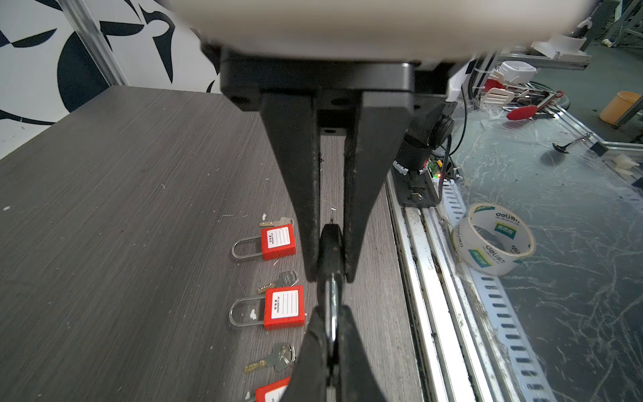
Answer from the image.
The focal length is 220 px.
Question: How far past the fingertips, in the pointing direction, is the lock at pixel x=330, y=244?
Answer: About 2.1 centimeters.

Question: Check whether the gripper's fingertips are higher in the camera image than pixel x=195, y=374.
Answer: Yes.

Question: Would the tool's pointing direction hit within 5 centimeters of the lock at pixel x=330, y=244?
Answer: Yes

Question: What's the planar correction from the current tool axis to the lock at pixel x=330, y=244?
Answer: 0.1 centimeters right, 2.1 centimeters up.

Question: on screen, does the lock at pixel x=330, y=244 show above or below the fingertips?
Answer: Above.

